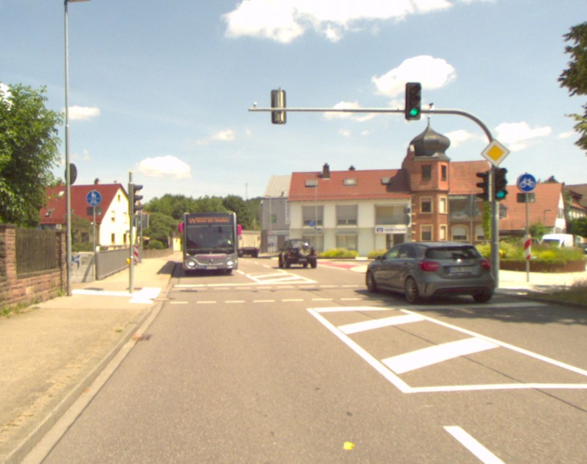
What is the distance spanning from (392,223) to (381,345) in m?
46.5

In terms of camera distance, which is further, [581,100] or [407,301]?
[407,301]

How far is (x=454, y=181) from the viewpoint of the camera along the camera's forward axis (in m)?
57.6

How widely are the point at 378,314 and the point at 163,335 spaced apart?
4706mm

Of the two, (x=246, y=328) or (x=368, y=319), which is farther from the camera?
(x=368, y=319)

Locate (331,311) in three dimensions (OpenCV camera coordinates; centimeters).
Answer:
(74, 180, 1157)

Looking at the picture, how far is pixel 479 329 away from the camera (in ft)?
31.2

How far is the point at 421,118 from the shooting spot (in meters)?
14.9

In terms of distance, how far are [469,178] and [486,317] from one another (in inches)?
1959

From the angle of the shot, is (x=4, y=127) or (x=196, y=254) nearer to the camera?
(x=4, y=127)

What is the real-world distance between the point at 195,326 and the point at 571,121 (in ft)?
37.8

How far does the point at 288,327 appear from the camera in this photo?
31.7ft

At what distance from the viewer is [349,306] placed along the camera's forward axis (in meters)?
12.4

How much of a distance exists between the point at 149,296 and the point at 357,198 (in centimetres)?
4065

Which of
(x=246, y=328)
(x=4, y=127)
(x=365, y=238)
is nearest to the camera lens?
(x=246, y=328)

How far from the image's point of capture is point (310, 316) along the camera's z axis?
10948 mm

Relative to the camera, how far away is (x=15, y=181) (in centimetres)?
1081

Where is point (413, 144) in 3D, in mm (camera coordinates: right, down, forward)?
(11492, -8714, 54167)

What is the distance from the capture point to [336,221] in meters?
54.1

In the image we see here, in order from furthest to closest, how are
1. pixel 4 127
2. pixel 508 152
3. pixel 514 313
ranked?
1. pixel 508 152
2. pixel 514 313
3. pixel 4 127

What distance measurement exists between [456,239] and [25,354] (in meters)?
51.6

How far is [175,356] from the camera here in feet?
23.7

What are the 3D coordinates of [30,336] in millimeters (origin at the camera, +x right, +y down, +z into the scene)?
(-4487, 1782, 7933)
